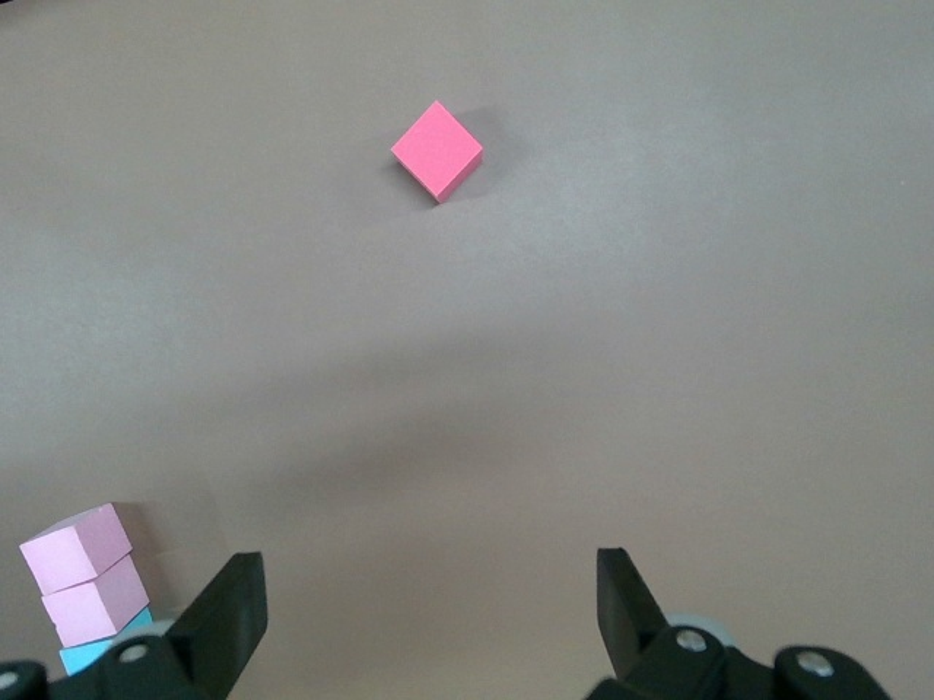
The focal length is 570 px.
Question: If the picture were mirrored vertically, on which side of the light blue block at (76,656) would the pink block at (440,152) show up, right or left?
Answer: Right.

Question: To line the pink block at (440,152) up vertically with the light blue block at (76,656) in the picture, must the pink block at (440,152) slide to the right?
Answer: No.

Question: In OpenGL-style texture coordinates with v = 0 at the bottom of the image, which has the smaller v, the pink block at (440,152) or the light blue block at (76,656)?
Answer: The light blue block.

